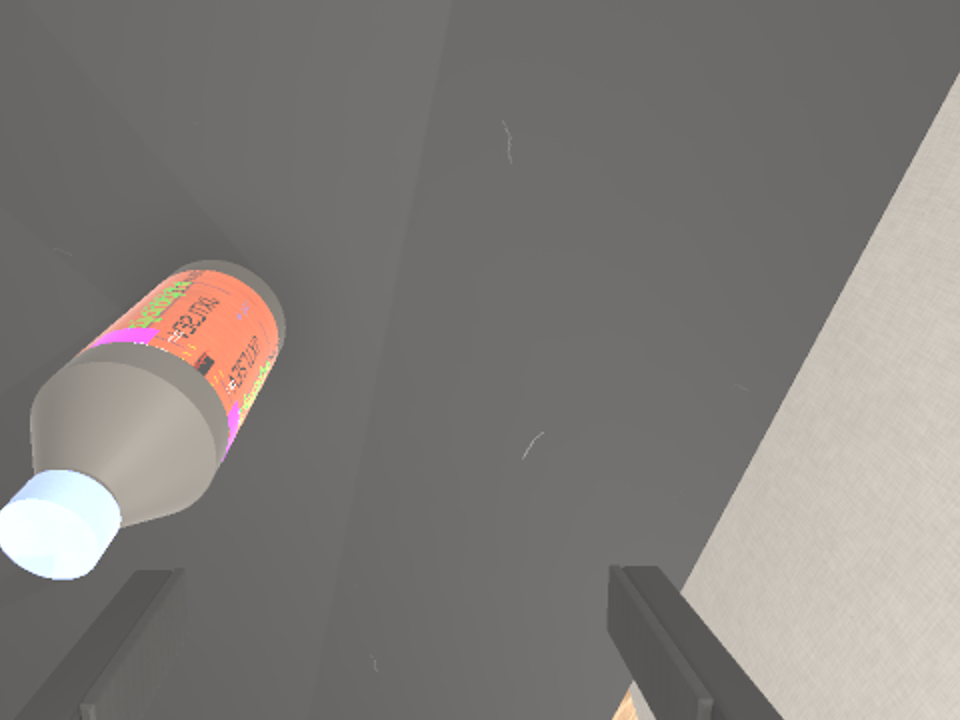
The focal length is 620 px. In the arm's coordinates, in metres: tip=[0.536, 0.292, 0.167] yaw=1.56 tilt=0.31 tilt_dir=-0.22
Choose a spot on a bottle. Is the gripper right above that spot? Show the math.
Bottle: pixel (143, 417)
Where the gripper would land: (425, 264)
Error right in the image ≈ -0.087 m
Error up in the image ≈ -0.012 m
Image right, in the arm's axes = (cos(yaw), sin(yaw)) = (cos(1.56), sin(1.56)) = (0.011, 1.000)
Image up, in the arm's axes = (-sin(yaw), cos(yaw)) = (-1.000, 0.011)
Move = error right × image right + error up × image up = -0.087 × (0.011, 1.000) + (-0.012) × (-1.000, 0.011) = (0.011, -0.087) m
Target = tip + move = (0.536, 0.292) + (0.011, -0.087) = (0.547, 0.205) m
Length of the move = √(0.011² + (-0.087)²) = 0.088 m
Lined up (within 0.02 m)? 0.088 ≥ 0.02, so no
